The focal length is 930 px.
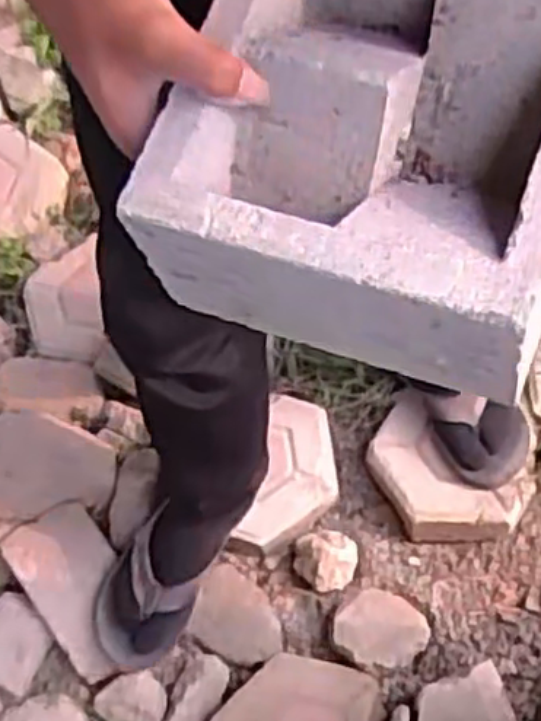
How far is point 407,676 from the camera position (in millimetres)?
1024

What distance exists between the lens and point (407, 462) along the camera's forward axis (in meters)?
1.10

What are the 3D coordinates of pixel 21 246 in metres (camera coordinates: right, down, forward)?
(-0.353, -0.156, 1.432)

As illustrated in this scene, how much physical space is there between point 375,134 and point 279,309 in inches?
3.84

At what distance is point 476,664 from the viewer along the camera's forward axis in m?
1.01

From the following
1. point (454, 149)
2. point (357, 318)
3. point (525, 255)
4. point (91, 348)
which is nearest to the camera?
point (525, 255)

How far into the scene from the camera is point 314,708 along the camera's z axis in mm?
1000

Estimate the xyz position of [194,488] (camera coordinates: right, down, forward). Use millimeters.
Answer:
(-81, 141, 1014)

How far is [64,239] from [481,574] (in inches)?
30.81

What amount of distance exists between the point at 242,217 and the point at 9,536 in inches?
32.57

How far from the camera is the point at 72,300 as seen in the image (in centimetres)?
135.7

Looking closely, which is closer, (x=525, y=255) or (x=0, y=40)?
(x=525, y=255)

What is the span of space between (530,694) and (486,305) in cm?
75.4

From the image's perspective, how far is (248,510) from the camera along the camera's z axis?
1.10 meters

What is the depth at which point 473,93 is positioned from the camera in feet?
1.61

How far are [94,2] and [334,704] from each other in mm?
777

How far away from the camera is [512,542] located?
109.5cm

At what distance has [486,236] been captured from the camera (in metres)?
0.44

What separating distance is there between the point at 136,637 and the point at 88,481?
245 millimetres

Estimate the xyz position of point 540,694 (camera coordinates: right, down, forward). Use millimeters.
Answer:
(308, 383, 1000)

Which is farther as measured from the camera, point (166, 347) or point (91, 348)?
point (91, 348)

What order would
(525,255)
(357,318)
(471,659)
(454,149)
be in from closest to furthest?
(525,255), (357,318), (454,149), (471,659)

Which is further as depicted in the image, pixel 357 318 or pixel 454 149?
pixel 454 149
